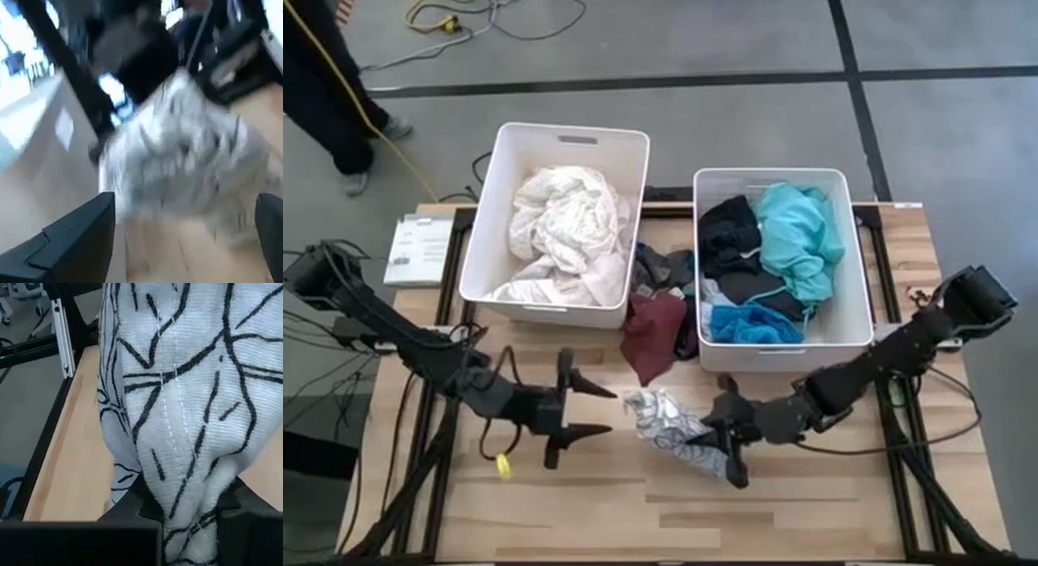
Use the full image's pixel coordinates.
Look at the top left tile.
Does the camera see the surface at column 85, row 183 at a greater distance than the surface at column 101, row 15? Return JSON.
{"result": true}
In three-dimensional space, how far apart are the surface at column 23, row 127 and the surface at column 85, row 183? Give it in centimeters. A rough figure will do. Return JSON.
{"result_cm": 21}
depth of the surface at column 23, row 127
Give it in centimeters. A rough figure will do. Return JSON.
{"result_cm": 53}
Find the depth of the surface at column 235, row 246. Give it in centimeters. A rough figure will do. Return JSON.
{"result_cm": 36}
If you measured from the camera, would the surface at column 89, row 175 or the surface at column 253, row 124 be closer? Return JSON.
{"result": "surface at column 89, row 175"}
